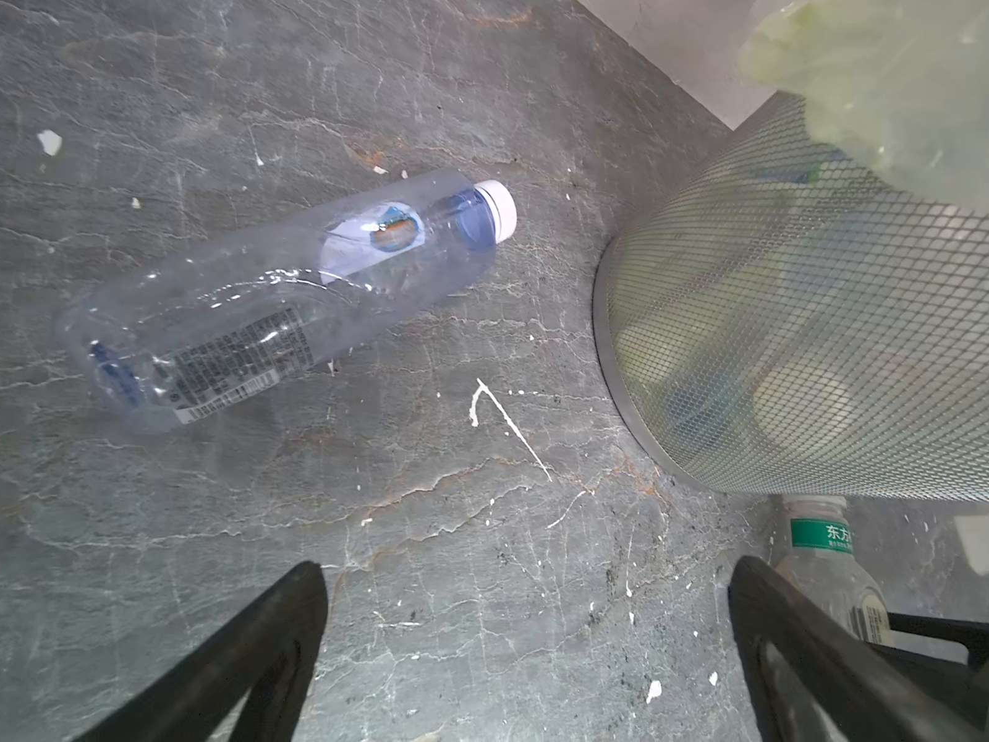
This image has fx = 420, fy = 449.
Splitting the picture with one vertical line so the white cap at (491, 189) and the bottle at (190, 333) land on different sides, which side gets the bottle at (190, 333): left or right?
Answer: Left
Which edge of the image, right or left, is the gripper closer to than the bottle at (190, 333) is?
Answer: Right
